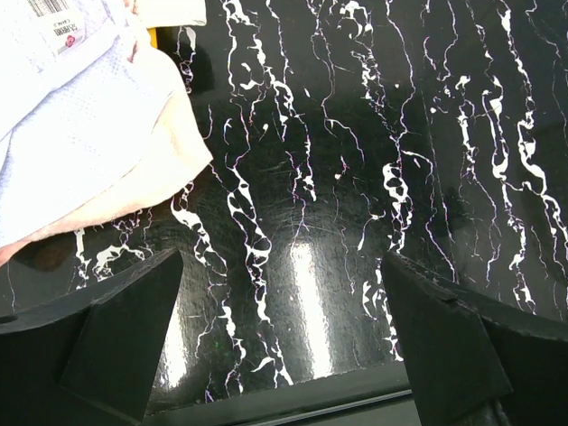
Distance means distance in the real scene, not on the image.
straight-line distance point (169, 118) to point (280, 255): 16.2 cm
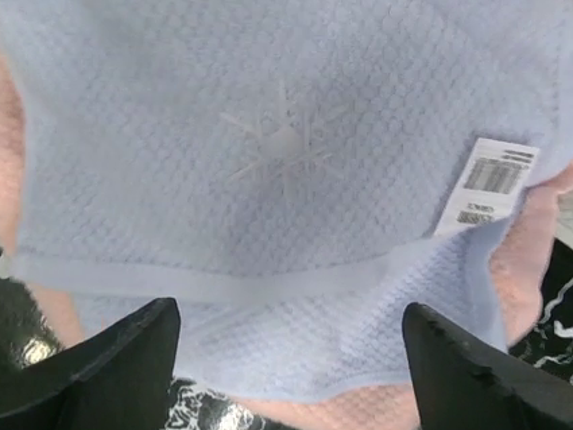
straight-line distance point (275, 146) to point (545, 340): 23.6 cm
